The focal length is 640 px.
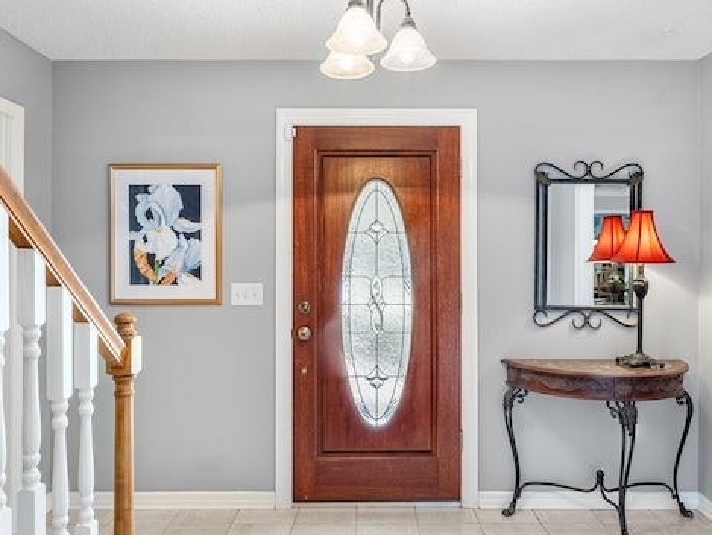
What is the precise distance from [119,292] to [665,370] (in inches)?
110

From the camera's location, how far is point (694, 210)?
134 inches

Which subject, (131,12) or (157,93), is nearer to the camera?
(131,12)

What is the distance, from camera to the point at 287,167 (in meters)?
3.45

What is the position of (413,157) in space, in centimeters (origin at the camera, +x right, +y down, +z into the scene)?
(31, -59, 345)

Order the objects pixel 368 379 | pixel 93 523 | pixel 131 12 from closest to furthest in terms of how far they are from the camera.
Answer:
pixel 93 523 → pixel 131 12 → pixel 368 379

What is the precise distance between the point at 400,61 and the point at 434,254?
1377 millimetres

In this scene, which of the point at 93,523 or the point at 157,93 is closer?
the point at 93,523

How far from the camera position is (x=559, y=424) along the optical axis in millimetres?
3388

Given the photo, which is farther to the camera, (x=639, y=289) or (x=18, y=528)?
(x=639, y=289)

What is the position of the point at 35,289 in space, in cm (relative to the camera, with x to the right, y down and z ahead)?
(-73, 5, 150)

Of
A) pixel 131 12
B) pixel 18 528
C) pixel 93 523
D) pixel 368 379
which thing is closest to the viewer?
pixel 18 528

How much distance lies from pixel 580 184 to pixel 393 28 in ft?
4.17

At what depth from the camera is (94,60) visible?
3518 mm

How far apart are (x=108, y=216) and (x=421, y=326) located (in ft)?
5.79

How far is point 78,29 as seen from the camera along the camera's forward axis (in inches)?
123

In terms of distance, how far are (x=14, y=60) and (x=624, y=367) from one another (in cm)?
330

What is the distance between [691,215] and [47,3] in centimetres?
327

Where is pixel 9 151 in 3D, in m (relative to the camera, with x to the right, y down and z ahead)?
(-1.66, -0.56, 3.17)

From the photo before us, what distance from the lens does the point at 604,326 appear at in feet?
11.1

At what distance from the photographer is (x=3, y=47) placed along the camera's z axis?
312 centimetres

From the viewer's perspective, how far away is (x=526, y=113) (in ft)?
11.3

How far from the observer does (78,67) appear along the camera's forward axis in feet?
11.6
